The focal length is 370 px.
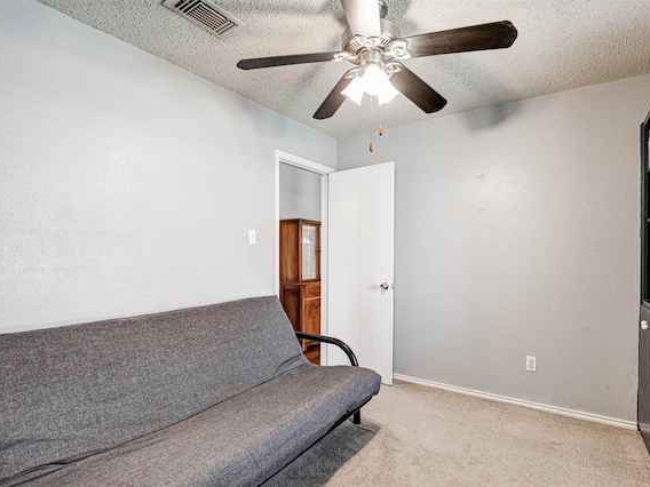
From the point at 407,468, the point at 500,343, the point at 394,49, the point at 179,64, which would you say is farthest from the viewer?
the point at 500,343

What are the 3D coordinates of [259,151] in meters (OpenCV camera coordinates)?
(-0.52, -0.74, 2.95)

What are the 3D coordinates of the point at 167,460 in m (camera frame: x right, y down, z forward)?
(-0.57, 0.79, 1.36)

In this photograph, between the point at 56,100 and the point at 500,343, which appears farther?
the point at 500,343

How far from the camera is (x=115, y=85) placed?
207 cm

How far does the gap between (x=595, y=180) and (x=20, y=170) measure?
3.40m

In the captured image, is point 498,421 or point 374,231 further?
point 374,231

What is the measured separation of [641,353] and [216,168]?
304 centimetres

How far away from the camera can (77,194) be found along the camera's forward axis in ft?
6.24

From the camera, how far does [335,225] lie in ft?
12.0

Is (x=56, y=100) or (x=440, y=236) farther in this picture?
(x=440, y=236)

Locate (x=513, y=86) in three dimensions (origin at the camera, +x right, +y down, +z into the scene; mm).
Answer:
(1341, -1119, 2581)

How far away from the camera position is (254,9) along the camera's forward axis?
180 cm

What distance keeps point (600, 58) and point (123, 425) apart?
3.24 meters

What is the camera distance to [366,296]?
3432mm

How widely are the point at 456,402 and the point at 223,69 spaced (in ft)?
9.70

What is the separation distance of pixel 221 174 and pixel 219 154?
0.14m

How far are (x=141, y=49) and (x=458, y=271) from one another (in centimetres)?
276

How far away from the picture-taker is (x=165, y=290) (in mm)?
2276

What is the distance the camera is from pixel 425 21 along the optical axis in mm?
1850

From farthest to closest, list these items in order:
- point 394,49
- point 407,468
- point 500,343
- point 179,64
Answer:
point 500,343 → point 179,64 → point 407,468 → point 394,49

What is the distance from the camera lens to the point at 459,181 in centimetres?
309

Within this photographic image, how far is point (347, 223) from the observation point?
3.58m
